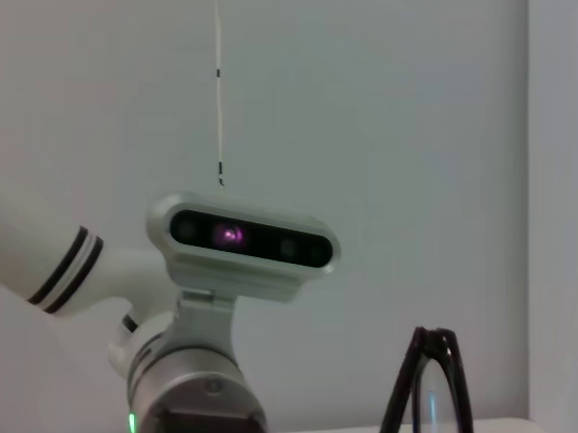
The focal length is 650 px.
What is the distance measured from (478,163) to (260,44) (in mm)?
300

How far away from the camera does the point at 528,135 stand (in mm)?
794

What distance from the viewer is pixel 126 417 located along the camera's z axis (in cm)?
73.7

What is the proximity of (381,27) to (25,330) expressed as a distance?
0.52 m

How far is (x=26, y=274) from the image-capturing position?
35.4 cm

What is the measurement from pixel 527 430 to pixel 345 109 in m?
0.44

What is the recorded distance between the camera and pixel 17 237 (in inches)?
13.73

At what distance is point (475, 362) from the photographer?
0.82m

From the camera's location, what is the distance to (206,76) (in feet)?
2.34

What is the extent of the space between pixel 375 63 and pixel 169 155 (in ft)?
0.85

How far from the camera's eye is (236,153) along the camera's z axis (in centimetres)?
73.1

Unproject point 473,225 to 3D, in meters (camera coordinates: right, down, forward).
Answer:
(0.226, 0.011, 0.802)

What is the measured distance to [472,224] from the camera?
0.80 meters

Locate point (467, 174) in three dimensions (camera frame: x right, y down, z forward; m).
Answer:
(0.216, -0.051, 0.790)

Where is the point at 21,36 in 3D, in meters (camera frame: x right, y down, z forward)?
(-0.276, -0.186, 0.671)

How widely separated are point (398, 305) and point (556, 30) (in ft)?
1.18

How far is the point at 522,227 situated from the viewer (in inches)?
31.96

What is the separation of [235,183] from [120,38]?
0.20 m
